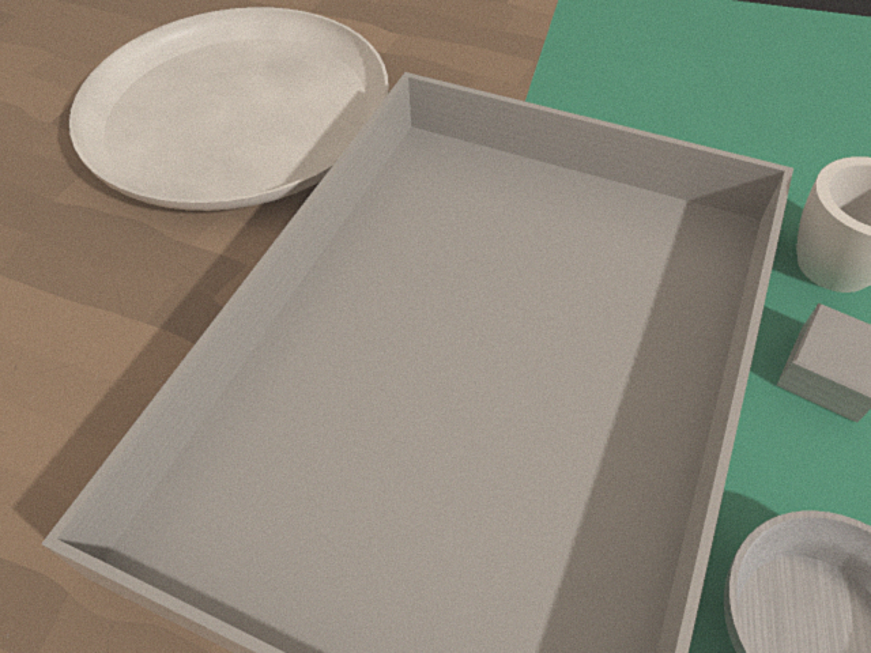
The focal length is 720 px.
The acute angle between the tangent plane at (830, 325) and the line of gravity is 90 degrees.
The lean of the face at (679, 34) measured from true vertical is 90 degrees.
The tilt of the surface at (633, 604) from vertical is 90 degrees.
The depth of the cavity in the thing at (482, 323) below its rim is 28mm.
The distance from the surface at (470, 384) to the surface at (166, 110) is 225mm.
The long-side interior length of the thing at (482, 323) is 240mm.
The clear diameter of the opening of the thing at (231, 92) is 153mm.
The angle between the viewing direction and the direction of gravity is 36 degrees.
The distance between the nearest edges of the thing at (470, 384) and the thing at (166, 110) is 5mm.
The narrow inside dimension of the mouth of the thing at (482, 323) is 170mm.
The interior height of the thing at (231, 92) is 12mm.
